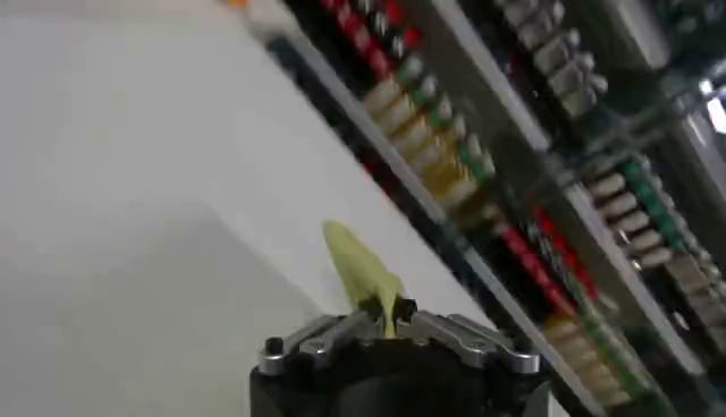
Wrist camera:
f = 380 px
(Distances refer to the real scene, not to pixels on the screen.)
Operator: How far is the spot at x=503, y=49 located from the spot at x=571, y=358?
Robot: ~1083 mm
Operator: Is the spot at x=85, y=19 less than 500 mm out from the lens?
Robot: Yes.
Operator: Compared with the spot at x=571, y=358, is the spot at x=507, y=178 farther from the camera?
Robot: No.
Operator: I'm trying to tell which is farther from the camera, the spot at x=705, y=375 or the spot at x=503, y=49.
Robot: I think the spot at x=705, y=375.
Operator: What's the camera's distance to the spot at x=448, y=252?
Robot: It's 1109 mm away.
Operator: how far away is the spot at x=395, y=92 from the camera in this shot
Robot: Depth: 1052 mm.
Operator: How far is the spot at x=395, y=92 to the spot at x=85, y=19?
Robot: Close to 841 mm.
